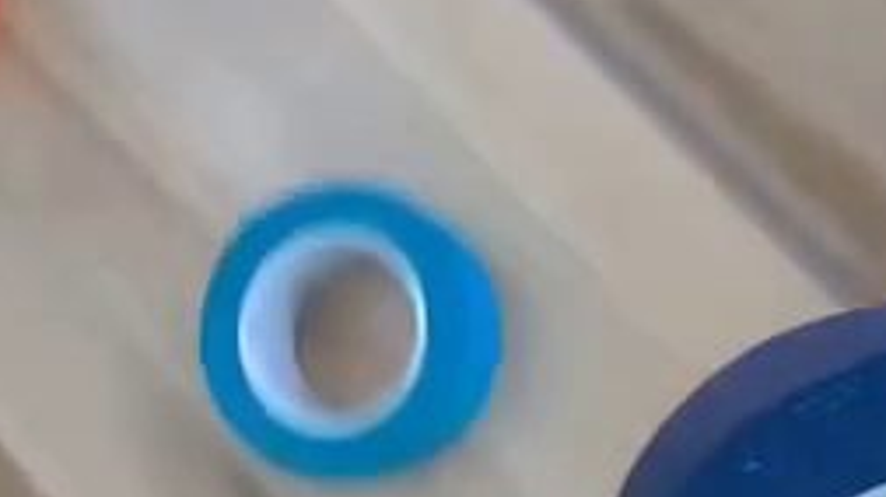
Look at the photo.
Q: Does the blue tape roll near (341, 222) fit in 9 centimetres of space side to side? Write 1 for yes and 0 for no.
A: 1
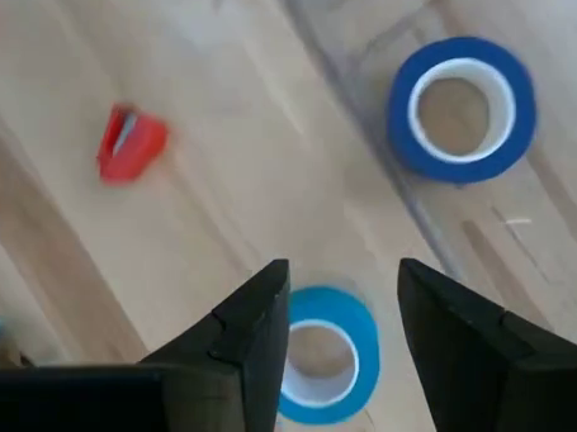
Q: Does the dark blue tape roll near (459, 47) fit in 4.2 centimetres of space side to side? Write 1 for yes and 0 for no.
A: 0
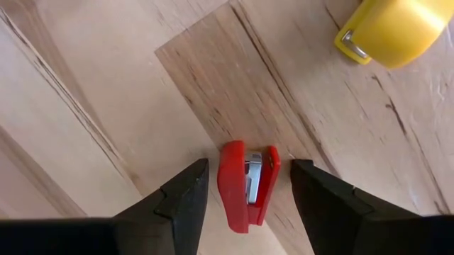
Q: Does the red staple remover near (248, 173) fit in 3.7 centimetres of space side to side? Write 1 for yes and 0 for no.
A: 1
